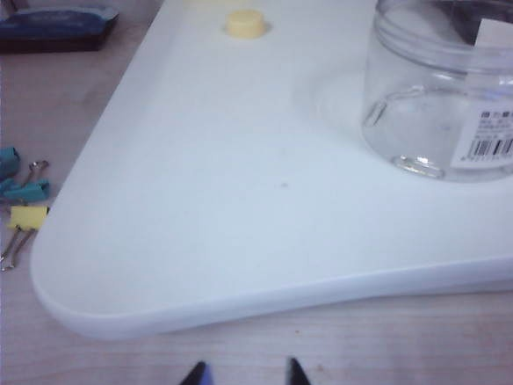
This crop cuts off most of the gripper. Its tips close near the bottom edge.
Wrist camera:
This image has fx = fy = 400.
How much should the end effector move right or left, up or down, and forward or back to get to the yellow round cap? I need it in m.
It's 0.030 metres left, 0.055 metres up and 0.303 metres forward.
